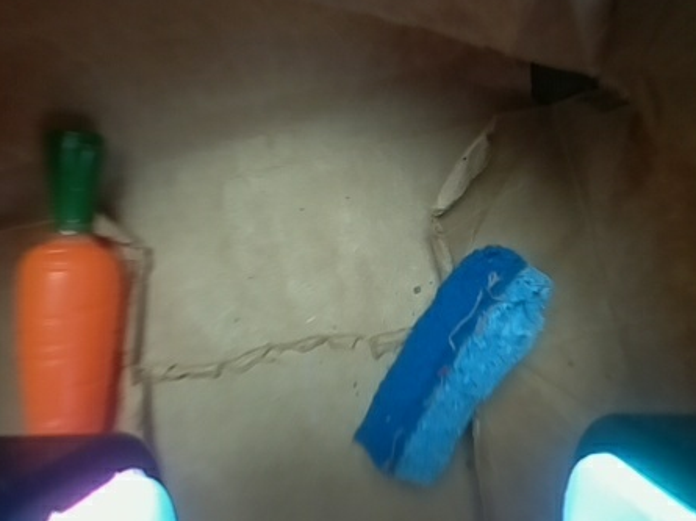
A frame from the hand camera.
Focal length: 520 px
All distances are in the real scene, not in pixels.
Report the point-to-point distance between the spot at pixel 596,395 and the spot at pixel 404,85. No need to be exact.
About 12 cm
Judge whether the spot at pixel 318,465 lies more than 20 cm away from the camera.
No
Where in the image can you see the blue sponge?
454,359
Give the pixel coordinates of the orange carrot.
71,324
